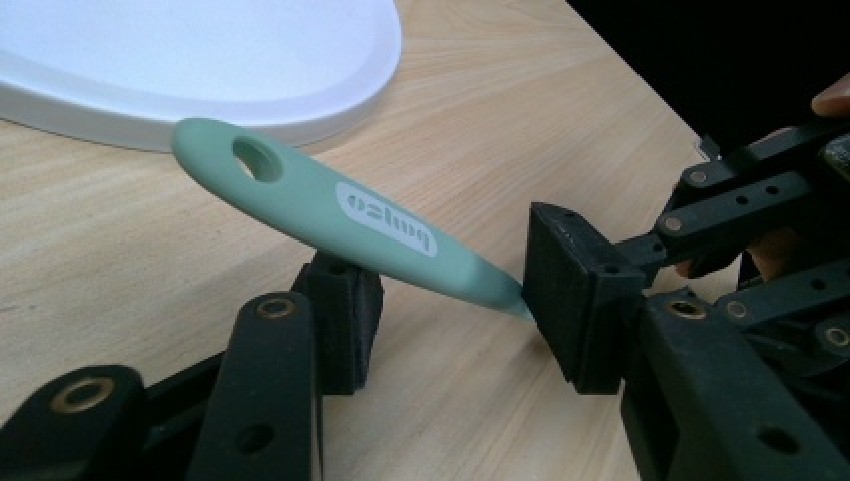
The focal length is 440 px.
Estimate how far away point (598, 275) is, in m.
0.077
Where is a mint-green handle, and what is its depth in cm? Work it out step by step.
Position in the image: (341, 211)
Edges: (336, 255), (369, 191)
Size in the image = sqrt((369 - 336)**2 + (255 - 191)**2) = 72 px
Physical size ~ 1.3 cm
Distance = focal length * physical size / size in the image = 440 * 1.3 / 72 = 7.9 cm
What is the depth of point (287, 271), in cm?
12.7
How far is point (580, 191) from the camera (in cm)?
24.4
